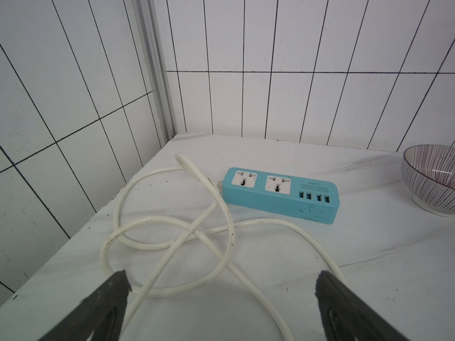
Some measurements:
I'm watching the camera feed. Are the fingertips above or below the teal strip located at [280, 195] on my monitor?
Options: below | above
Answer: below
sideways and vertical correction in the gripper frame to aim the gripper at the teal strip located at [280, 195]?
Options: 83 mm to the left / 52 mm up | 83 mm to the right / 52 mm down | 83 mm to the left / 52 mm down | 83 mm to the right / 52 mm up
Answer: 83 mm to the right / 52 mm down
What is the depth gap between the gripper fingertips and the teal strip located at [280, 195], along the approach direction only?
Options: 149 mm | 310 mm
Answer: 149 mm
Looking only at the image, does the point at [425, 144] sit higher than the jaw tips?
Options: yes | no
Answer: yes
